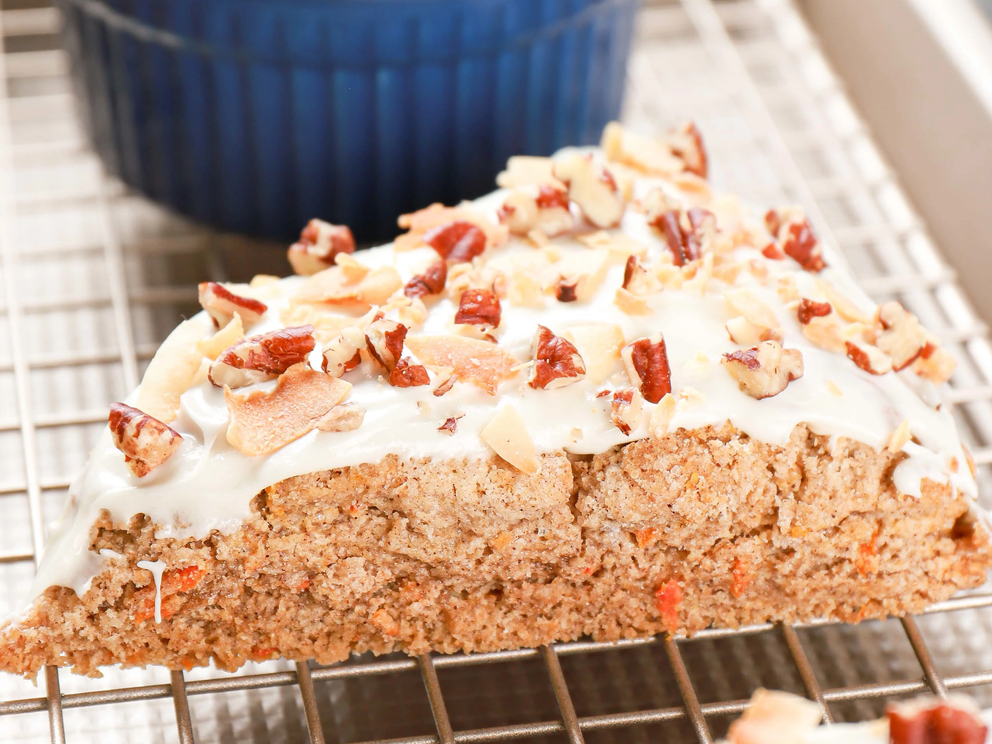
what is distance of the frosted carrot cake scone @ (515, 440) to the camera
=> 34.6 cm
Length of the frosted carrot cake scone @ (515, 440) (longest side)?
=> 11.2 cm
